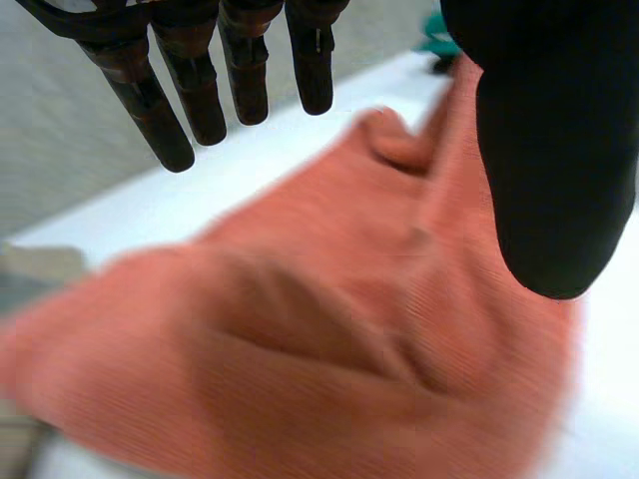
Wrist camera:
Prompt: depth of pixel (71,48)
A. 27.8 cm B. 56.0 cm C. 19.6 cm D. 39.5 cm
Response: B.

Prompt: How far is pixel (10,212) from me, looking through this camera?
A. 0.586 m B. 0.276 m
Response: A.

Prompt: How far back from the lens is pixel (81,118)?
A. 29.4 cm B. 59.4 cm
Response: B.

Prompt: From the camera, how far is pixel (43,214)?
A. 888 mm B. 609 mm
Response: B.

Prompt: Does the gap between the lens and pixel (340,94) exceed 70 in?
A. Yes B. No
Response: B.

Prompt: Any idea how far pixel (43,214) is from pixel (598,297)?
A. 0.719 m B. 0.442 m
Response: A.

